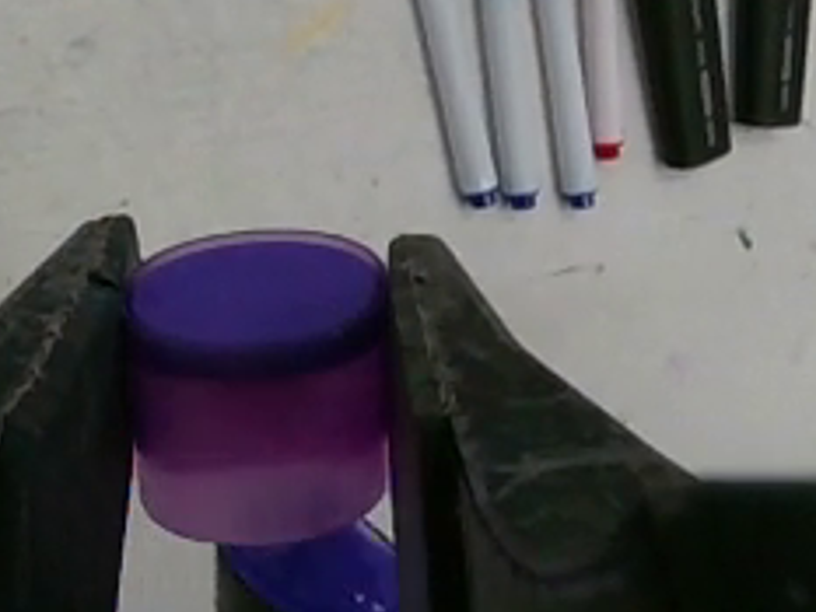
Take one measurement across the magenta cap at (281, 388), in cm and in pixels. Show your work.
True size ≈ 1.8 cm
Edges: (134, 388), (386, 388)
Apparent size = 386 − 134 = 252 px
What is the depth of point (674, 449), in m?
0.426
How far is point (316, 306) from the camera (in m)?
0.124
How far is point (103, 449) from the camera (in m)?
0.087
